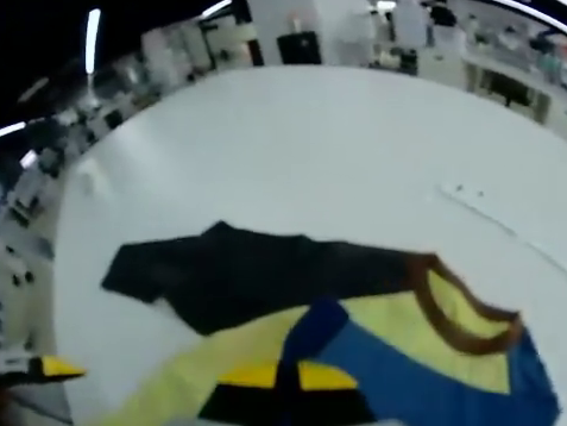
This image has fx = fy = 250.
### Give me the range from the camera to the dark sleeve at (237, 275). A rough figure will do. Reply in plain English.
Looks like 26 centimeters.

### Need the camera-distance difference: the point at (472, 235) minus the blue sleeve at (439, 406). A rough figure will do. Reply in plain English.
Approximately 12 centimeters.

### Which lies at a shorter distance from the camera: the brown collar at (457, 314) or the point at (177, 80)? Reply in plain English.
It's the brown collar at (457, 314).

